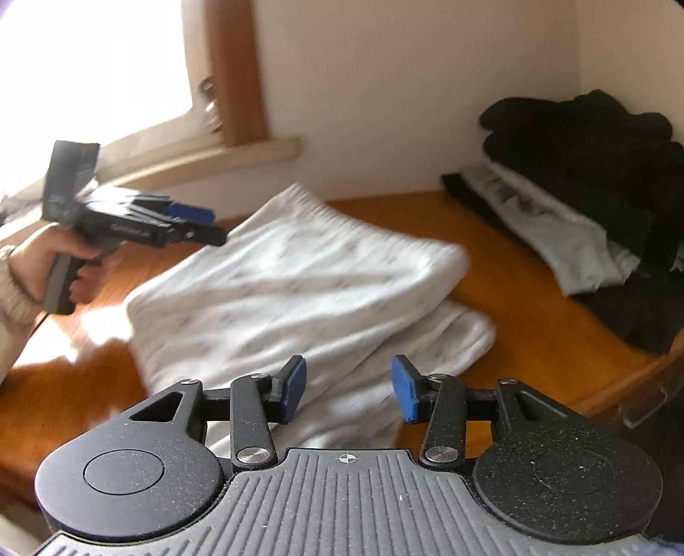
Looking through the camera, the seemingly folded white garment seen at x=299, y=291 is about 236 mm away.
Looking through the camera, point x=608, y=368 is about 189 mm away.
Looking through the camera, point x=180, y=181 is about 417 mm away.
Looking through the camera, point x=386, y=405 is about 169 mm away.
